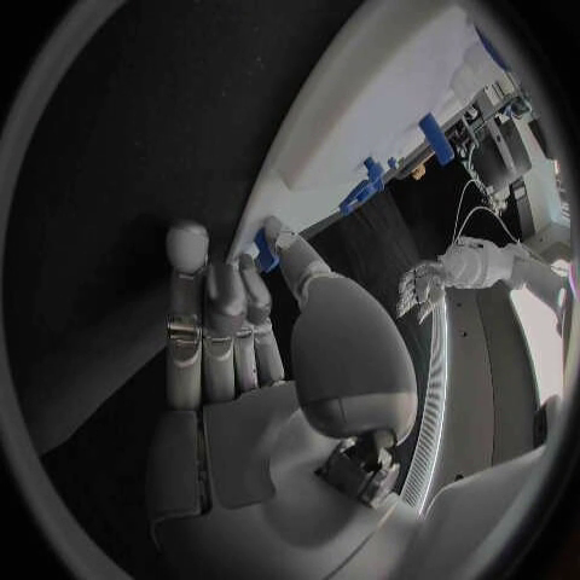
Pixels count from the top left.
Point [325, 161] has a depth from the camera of 0.06 m.
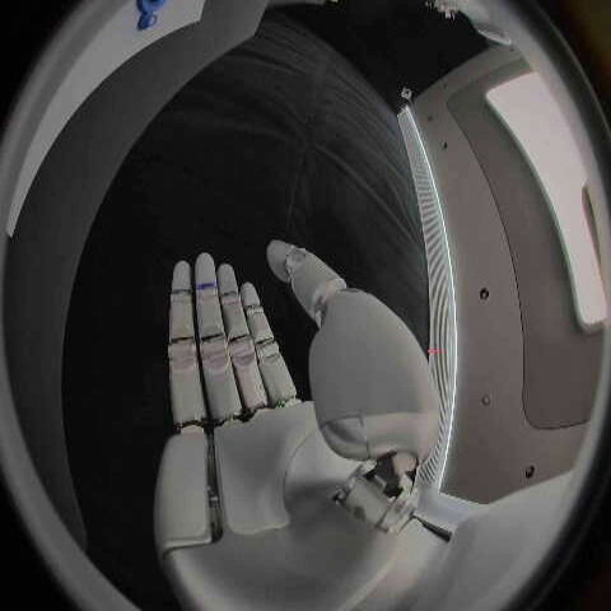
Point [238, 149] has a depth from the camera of 0.56 m.
